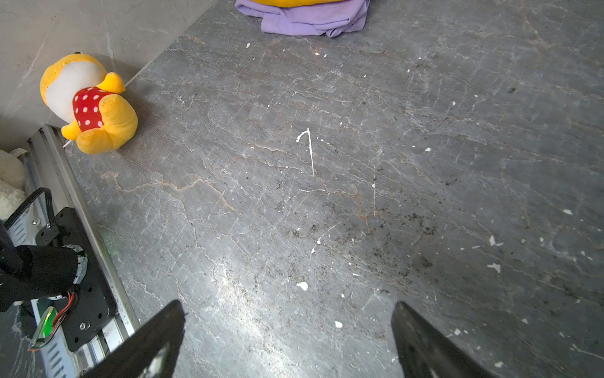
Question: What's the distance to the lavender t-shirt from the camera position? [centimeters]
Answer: 32.7cm

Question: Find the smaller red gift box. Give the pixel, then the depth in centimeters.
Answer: Not in this picture

